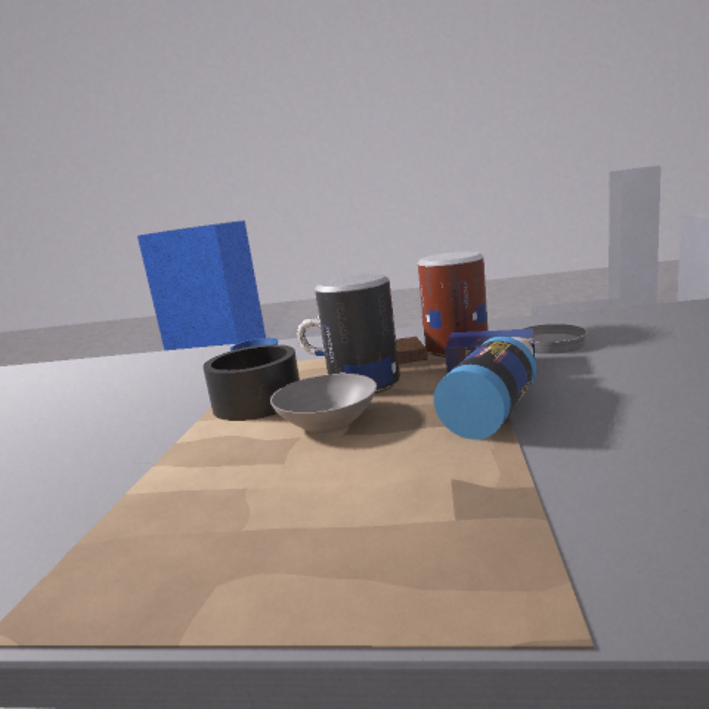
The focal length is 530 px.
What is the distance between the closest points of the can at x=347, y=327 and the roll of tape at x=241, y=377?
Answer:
About 3 centimeters
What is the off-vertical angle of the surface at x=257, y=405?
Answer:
About 0°
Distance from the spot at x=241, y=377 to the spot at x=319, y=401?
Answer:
About 8 centimeters
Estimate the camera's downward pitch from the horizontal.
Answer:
About 16°
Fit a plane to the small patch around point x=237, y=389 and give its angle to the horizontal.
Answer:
About 90°
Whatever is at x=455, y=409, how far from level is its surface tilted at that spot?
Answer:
About 90°
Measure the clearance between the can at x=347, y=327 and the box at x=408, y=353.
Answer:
About 3 centimeters
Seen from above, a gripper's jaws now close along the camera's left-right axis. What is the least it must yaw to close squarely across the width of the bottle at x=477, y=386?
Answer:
About 34°
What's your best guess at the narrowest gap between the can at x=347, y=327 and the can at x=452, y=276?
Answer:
About 7 centimeters
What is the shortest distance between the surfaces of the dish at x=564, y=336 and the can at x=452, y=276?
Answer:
About 3 centimeters
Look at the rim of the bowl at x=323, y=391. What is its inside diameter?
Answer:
About 9 centimeters
